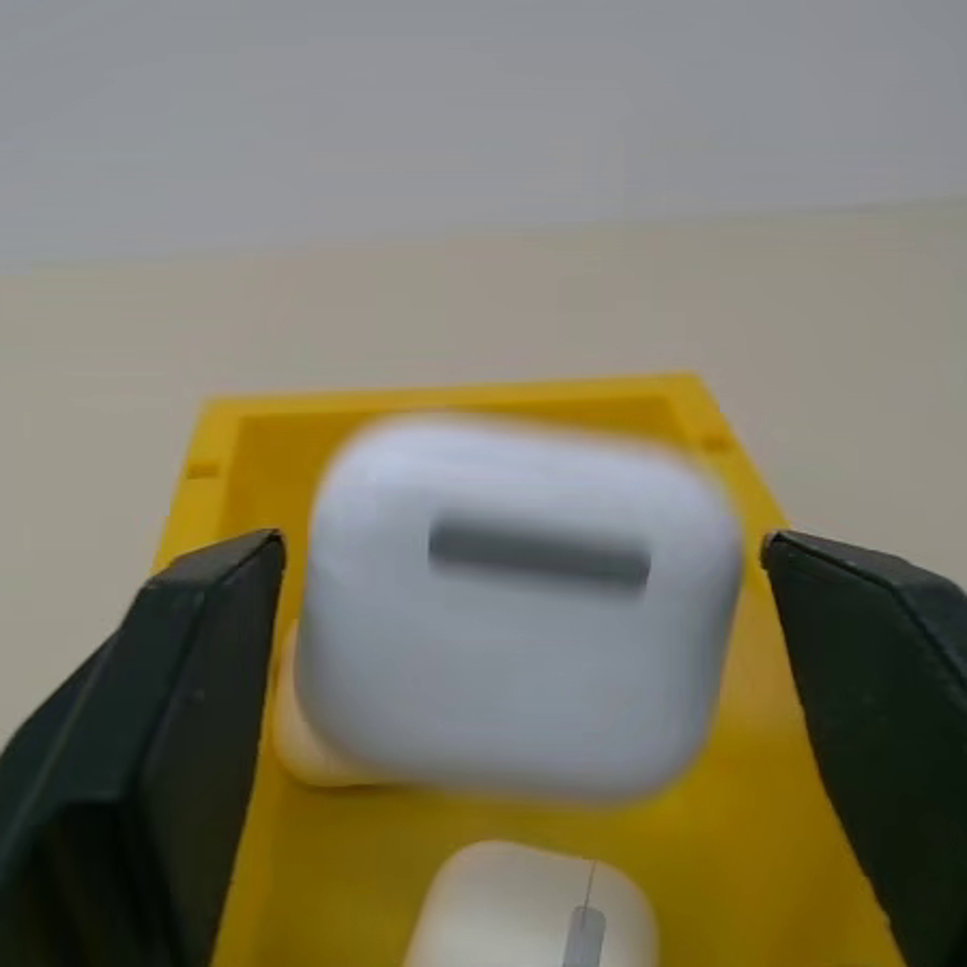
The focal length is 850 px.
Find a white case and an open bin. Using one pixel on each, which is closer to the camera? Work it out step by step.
White case: pixel (508, 628), depth ≈ 9.2 cm
Open bin: pixel (235, 441), depth ≈ 20.5 cm
Depths: 9.2 < 20.5
Closer: white case
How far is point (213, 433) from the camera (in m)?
0.209
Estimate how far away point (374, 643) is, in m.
0.093
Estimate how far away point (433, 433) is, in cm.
9.4
